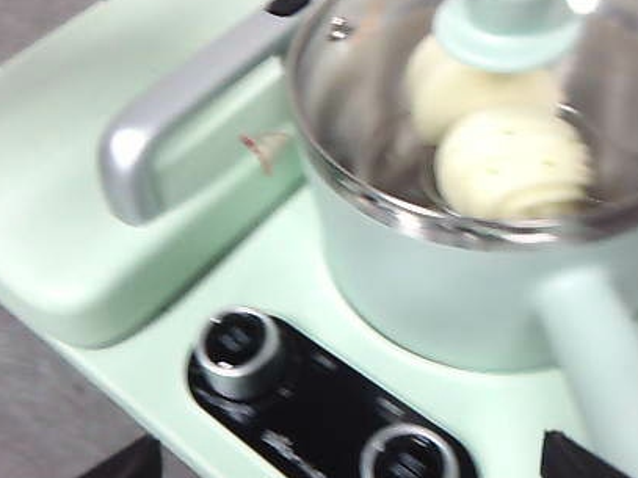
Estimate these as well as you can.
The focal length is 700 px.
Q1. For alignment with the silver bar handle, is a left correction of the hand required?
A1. yes

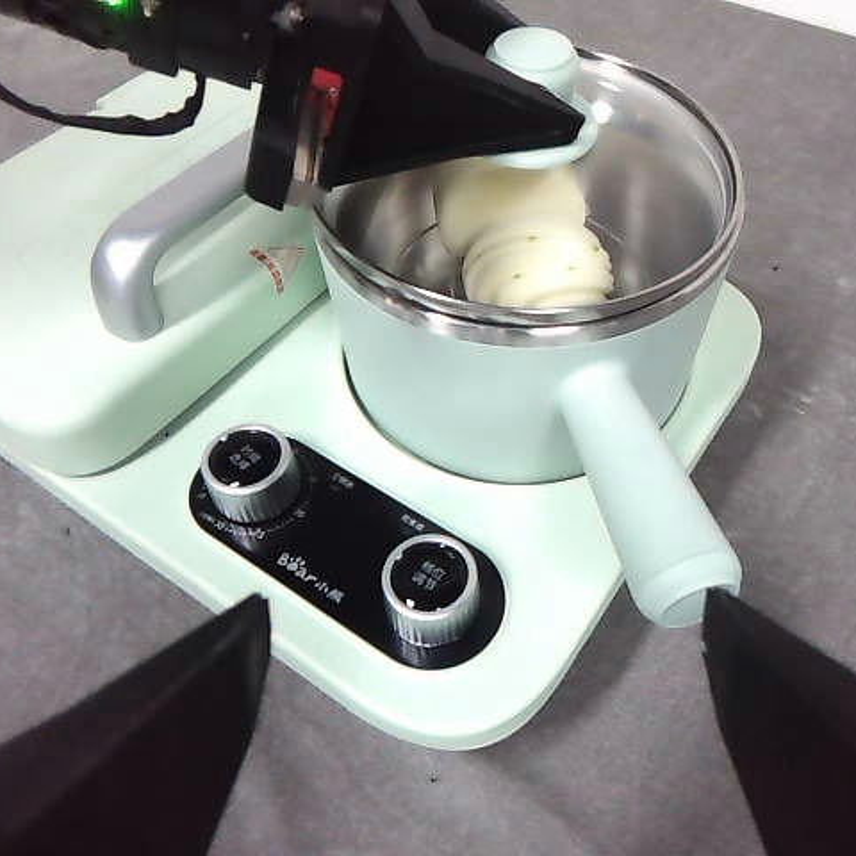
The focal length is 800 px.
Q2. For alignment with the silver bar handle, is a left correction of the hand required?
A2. yes

